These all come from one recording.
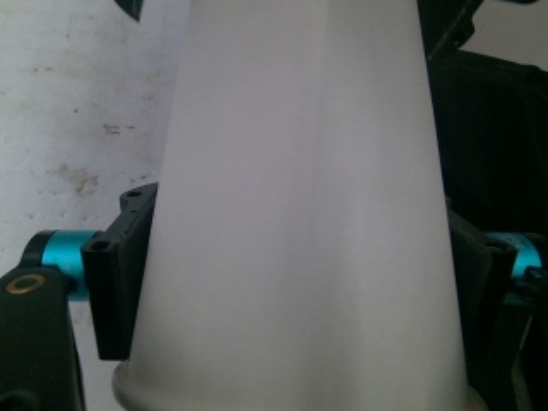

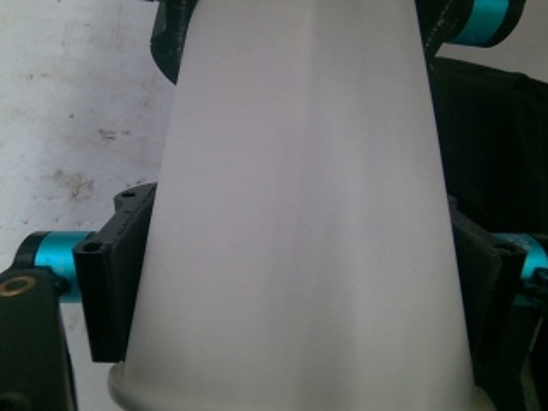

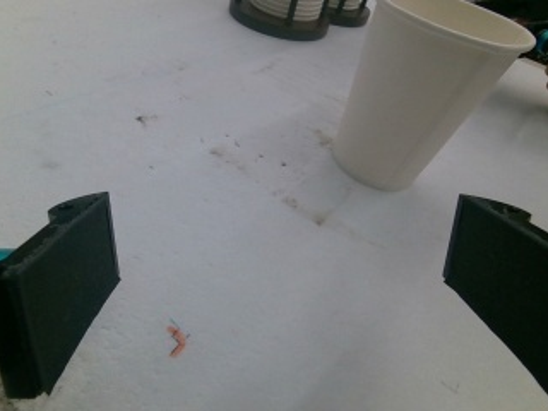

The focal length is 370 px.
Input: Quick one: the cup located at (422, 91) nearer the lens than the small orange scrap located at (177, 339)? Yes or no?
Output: No
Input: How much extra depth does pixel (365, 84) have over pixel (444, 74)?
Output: 2.6 cm
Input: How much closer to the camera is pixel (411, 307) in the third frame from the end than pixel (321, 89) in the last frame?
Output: 23.2 cm
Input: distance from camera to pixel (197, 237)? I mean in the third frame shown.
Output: 16.4 cm
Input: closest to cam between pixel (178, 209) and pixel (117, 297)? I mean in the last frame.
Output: Pixel (117, 297)
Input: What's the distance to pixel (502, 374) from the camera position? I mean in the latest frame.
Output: 15.5 cm
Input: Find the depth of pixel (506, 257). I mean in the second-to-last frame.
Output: 7.6 cm
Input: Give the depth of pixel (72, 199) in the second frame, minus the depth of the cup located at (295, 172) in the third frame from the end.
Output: 11.0 cm
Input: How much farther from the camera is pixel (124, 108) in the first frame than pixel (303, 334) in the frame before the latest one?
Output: 12.7 cm
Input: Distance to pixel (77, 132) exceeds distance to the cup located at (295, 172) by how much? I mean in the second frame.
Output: 11.6 cm
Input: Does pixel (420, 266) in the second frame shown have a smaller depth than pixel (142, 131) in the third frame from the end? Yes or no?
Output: Yes
